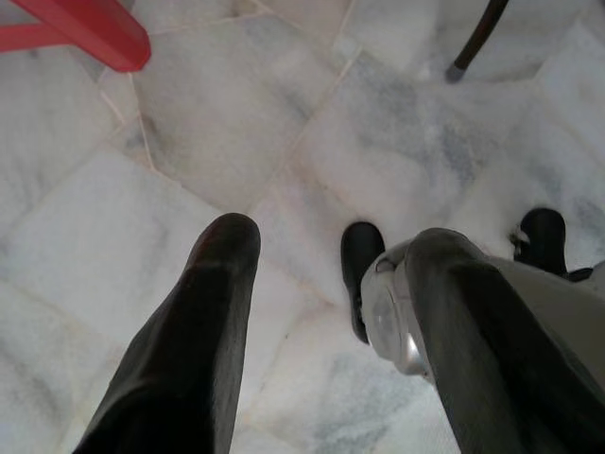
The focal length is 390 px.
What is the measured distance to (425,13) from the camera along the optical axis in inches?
23.54

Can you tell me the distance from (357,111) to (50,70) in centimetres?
50.2

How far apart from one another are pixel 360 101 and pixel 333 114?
4.8 cm

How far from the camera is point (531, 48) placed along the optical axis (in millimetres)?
599

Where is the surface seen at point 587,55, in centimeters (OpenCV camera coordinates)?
(44.7, -27.0, 59.9)

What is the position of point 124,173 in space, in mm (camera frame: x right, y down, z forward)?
(-292, -88, 630)

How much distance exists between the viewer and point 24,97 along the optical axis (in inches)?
24.77

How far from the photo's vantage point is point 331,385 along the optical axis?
64.0 centimetres

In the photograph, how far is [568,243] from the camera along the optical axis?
24.41 inches

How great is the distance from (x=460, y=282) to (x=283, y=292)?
57.2cm

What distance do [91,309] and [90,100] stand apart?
0.35 m

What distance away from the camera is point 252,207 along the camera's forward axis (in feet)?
2.05

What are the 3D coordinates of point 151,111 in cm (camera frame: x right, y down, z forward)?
(-24.4, -18.8, 62.2)

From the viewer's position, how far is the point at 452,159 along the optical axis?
2.012 feet

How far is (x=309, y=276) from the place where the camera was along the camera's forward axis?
0.63m

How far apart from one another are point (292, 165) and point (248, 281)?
0.54 meters

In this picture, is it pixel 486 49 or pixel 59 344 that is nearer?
pixel 486 49

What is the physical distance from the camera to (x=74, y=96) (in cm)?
62.5

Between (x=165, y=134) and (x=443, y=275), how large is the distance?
620mm
